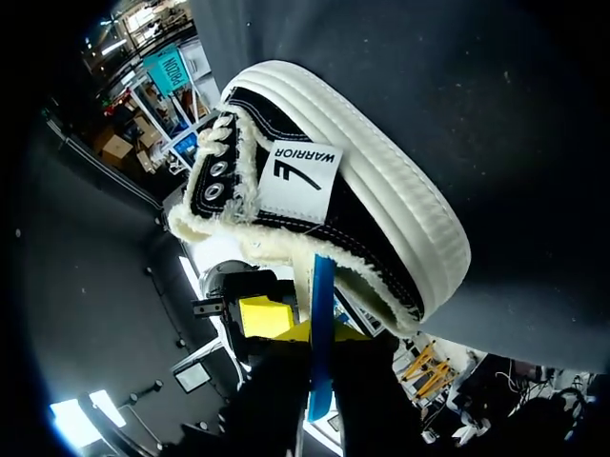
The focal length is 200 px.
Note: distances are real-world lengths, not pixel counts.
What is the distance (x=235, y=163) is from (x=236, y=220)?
1.52 inches

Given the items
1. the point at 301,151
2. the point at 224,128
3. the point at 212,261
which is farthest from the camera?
the point at 212,261

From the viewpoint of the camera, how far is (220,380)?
214.0 cm

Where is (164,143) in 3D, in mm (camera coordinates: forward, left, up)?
(1620, 1804, 1166)

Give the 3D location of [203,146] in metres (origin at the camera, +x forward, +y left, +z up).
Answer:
(0.107, 0.077, 0.065)

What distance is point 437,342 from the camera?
2223 mm

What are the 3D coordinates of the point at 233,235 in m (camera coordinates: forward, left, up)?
(0.081, 0.036, 0.003)

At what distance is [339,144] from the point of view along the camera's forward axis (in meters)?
0.09

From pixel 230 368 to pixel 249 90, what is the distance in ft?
10.21

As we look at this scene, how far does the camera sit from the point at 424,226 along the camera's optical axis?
0.261 feet

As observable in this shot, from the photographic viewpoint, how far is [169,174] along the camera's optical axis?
2227 mm

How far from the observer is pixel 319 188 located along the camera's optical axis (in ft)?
0.26

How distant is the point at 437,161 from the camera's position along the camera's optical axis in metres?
0.07

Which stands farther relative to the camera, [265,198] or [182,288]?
[182,288]

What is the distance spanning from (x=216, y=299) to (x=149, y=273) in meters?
3.15

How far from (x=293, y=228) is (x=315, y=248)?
12mm

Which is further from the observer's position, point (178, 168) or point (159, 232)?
point (159, 232)

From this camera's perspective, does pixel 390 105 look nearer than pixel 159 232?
Yes

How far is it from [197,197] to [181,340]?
314.6cm

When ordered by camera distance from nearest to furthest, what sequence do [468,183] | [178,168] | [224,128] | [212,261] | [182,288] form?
[468,183], [224,128], [178,168], [182,288], [212,261]

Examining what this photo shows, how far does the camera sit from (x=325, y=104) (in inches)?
3.58

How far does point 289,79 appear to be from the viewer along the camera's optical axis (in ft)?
0.31

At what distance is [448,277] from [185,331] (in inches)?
128.18
